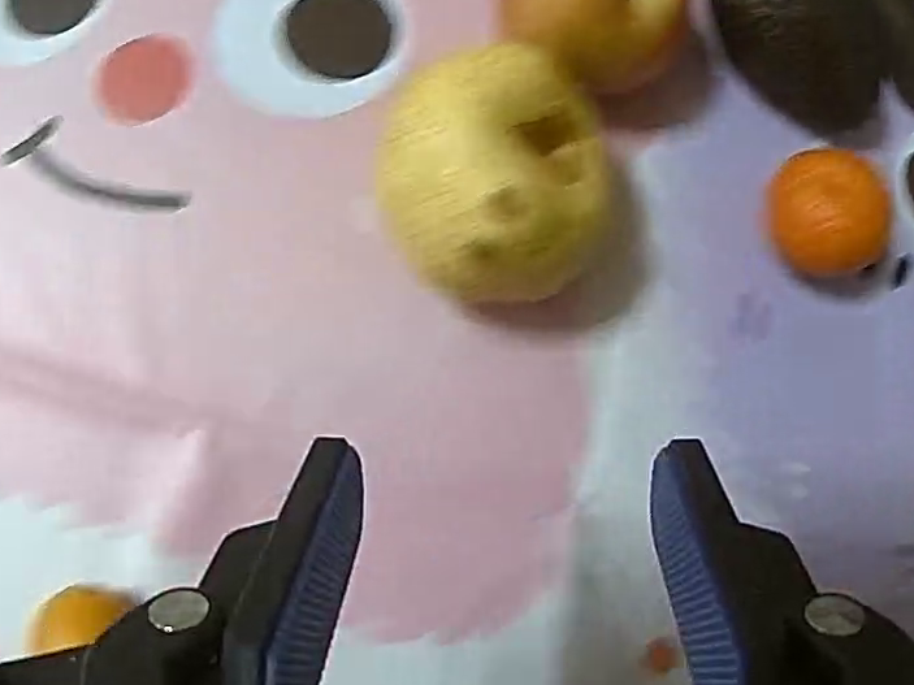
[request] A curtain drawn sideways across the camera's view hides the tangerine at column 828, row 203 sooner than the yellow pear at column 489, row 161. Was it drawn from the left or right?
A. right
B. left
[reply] A
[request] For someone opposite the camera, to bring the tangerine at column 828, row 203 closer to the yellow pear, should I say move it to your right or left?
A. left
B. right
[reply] B
